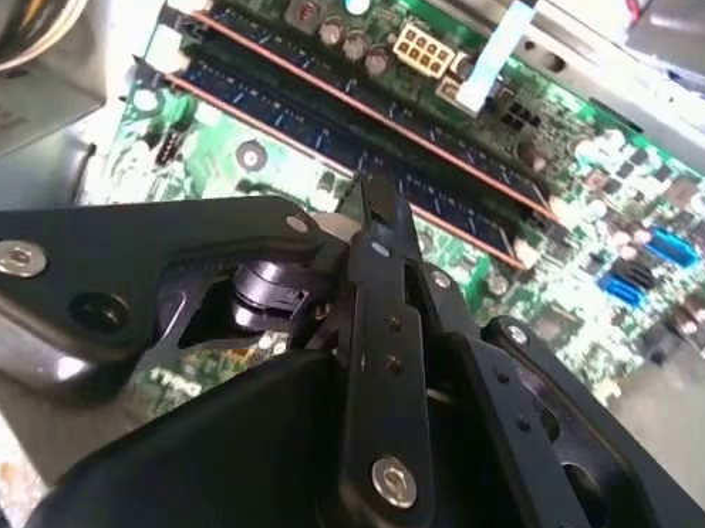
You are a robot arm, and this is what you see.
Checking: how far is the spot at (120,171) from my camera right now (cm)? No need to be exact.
Approximately 22 centimetres
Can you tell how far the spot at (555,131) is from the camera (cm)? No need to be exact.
Approximately 20 centimetres
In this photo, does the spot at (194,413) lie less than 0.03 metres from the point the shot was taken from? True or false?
False
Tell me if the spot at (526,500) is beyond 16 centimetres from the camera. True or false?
False
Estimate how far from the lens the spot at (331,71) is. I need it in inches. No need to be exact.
Approximately 7 inches
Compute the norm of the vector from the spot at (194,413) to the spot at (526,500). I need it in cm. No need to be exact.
Approximately 4 centimetres
